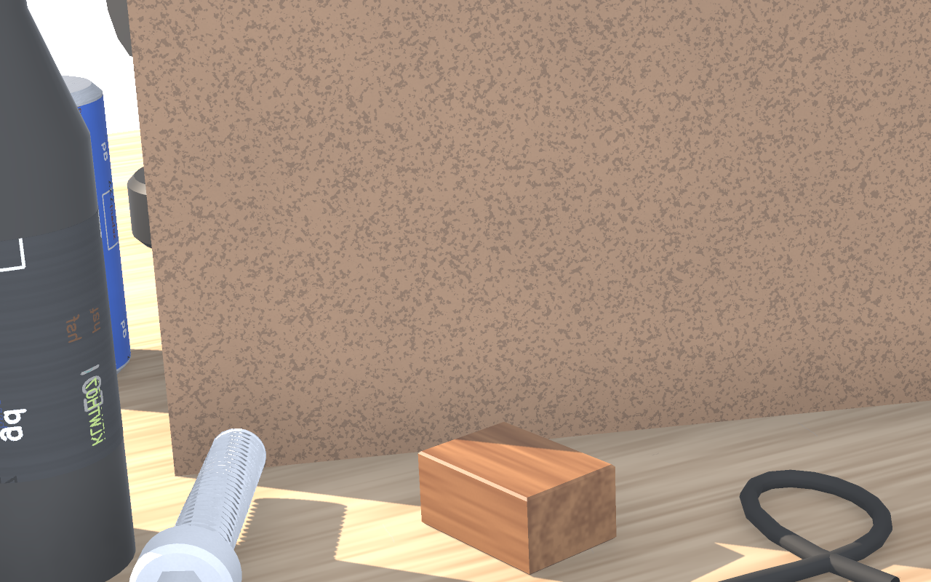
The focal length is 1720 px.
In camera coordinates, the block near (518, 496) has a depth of 526 millimetres.
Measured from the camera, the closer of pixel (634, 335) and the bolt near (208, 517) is the bolt near (208, 517).
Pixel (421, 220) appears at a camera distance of 604 millimetres.
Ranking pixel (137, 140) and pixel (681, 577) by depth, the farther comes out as pixel (137, 140).
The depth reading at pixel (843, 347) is 644 millimetres.
